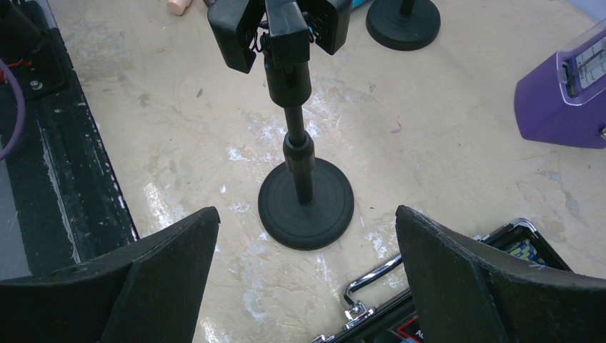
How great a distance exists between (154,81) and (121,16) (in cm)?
15.7

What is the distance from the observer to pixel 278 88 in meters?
0.145

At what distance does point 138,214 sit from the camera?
14.31 inches

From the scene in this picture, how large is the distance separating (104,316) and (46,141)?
1.479ft

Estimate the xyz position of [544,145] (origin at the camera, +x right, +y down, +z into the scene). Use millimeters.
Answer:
(295, -38, 384)

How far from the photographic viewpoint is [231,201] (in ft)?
1.202

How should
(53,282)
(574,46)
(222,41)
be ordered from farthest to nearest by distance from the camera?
(574,46), (222,41), (53,282)

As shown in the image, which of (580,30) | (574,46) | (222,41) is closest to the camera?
(222,41)

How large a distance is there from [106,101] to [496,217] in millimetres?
525

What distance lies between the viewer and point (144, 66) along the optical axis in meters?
0.452

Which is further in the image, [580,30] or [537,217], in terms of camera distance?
[580,30]

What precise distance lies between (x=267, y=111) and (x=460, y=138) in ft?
0.824

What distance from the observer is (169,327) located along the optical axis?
0.098 m

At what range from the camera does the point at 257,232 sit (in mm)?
352

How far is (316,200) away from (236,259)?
0.110m

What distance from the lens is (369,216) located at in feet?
1.165

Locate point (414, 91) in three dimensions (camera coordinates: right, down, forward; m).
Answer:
(0.144, -0.114, 0.420)

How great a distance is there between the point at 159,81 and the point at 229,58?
0.379 metres

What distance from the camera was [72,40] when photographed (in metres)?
0.476

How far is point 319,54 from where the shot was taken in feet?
1.476

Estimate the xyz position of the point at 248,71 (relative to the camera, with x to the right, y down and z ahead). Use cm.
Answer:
(-2.4, -4.2, 12.5)

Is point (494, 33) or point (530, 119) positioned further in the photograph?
point (494, 33)

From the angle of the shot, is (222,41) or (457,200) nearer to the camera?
(222,41)
